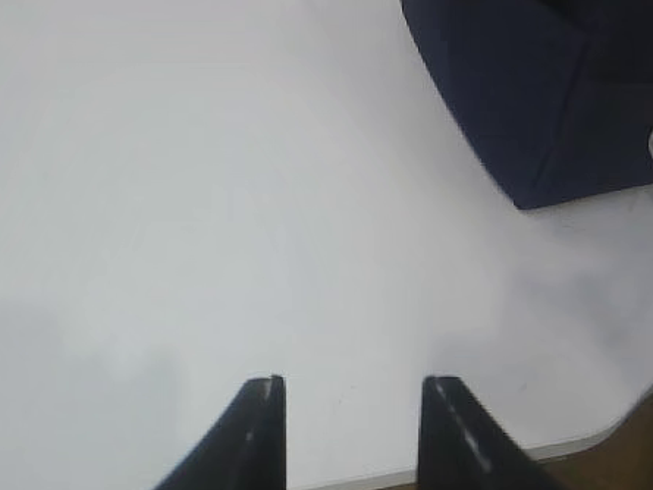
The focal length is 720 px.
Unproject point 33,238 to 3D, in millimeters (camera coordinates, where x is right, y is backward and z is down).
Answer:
(-172, -429, -4)

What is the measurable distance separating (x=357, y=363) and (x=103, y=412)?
0.417 feet

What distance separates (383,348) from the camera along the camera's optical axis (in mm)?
373

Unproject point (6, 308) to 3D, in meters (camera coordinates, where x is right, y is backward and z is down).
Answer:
(-0.173, -0.398, 0.035)

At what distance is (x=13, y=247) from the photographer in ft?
1.393

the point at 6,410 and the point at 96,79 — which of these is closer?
the point at 6,410

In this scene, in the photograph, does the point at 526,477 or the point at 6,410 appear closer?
the point at 526,477

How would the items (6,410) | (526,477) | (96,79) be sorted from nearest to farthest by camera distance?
1. (526,477)
2. (6,410)
3. (96,79)

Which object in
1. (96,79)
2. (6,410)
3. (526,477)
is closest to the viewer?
(526,477)

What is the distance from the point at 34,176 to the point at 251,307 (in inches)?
6.91

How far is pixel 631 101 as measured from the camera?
357 mm

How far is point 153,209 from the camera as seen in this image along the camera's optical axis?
0.439m

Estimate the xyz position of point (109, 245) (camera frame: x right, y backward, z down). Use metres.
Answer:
(-0.126, -0.423, 0.000)

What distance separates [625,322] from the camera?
14.78 inches

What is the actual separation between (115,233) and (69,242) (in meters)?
0.026

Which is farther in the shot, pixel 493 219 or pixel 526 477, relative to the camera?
pixel 493 219

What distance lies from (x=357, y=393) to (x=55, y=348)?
0.524ft

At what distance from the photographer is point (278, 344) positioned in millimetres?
377

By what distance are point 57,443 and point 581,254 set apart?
0.290m

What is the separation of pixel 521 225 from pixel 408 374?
0.388 feet

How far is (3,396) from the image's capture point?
365mm

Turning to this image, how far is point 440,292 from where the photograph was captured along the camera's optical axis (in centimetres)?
39.2

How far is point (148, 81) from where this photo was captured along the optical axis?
1.686 ft
